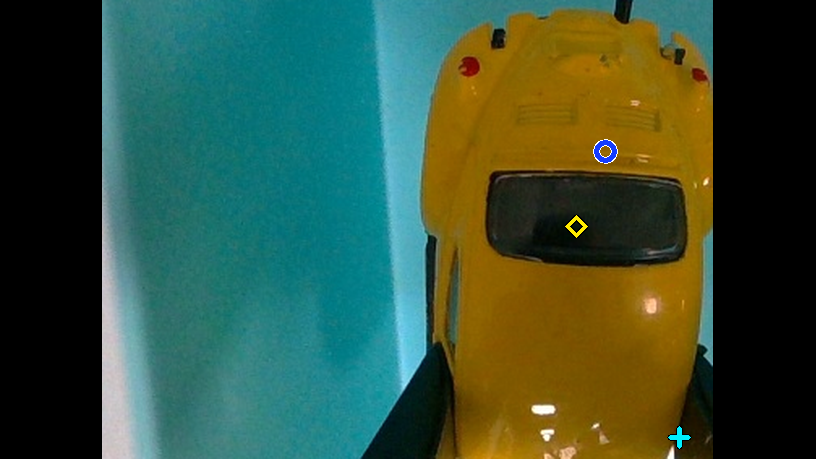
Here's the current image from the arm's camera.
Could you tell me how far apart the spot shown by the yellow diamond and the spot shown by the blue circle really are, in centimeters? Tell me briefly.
Around 1.0cm.

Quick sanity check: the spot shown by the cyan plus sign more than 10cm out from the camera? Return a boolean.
False

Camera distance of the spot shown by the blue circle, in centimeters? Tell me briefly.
It's about 8.1cm away.

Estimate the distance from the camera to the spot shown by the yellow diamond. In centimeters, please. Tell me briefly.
It's about 8.1cm away.

